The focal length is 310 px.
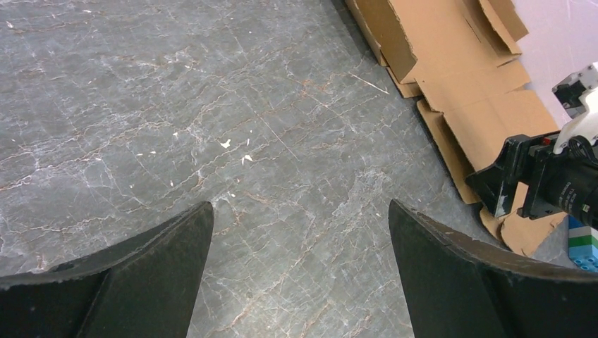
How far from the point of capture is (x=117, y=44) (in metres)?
0.28

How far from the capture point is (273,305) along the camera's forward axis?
10.21 inches

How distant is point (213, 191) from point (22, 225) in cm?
13.1

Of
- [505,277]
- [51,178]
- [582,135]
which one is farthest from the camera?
[582,135]

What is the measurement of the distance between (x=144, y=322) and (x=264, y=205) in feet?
0.67

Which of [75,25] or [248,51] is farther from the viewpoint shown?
[248,51]

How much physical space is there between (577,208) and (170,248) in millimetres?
357

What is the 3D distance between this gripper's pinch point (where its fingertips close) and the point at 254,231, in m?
0.14

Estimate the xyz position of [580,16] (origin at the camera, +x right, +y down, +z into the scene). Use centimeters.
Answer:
(49.1, -27.3, 53.8)

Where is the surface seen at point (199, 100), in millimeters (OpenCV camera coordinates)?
(-103, -69, 300)

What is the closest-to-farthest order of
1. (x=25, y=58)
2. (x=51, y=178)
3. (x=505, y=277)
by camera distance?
1. (x=505, y=277)
2. (x=51, y=178)
3. (x=25, y=58)

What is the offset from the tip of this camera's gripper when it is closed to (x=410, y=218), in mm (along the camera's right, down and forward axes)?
(43, 0, -31)

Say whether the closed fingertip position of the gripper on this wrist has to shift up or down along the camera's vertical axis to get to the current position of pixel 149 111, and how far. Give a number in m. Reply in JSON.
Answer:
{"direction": "up", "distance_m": 0.072}

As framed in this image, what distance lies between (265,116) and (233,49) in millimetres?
88

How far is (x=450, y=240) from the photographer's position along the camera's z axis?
9.3cm

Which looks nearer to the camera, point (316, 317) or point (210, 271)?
point (210, 271)

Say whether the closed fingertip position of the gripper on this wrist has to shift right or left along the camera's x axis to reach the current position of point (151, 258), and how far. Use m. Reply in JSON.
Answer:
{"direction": "left", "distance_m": 0.043}

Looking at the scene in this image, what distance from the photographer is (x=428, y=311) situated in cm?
10.2

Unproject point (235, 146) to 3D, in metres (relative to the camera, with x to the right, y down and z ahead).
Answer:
(-0.067, -0.023, 0.299)

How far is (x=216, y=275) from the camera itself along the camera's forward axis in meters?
0.25

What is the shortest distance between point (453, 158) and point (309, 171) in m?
0.23

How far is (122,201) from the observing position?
0.783 ft

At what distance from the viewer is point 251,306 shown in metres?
0.25

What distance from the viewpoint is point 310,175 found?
325 mm

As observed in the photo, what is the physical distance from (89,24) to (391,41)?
0.35 metres

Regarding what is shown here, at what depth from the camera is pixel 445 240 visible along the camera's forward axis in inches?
3.66
